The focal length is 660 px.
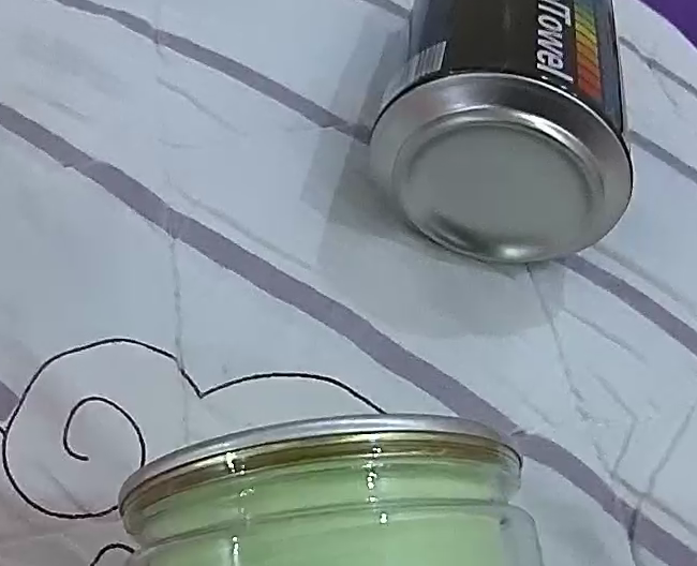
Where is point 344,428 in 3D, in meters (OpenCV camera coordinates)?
(0.000, 0.018, 0.080)

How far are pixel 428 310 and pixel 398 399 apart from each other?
0.027 meters

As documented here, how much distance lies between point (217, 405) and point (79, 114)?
113 mm

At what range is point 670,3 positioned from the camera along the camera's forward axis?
578 millimetres

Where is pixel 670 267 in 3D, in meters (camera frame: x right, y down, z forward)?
(0.098, -0.009, 0.186)

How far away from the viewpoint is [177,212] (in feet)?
0.580

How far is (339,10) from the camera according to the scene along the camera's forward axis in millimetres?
239

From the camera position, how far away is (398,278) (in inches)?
6.74

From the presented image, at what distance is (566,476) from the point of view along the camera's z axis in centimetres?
14.5

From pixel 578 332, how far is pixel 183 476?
122 millimetres

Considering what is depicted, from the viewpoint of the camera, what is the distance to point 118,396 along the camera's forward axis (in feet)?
0.476

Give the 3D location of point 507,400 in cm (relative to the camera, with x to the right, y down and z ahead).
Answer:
(3.9, 2.7, 15.5)

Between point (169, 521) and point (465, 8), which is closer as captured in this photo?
point (169, 521)

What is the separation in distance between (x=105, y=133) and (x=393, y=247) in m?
0.095

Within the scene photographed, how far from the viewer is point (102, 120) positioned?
0.640 feet

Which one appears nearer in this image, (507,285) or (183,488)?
(183,488)

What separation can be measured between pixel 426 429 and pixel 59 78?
0.188m

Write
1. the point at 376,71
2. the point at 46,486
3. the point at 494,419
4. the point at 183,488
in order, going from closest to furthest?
1. the point at 183,488
2. the point at 46,486
3. the point at 494,419
4. the point at 376,71

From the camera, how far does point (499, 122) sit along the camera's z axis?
138 millimetres

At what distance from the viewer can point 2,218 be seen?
171 mm

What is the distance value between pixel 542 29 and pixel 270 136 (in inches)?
3.41

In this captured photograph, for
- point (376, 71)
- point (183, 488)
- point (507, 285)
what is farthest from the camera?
point (376, 71)

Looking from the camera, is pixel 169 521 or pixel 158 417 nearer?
pixel 169 521
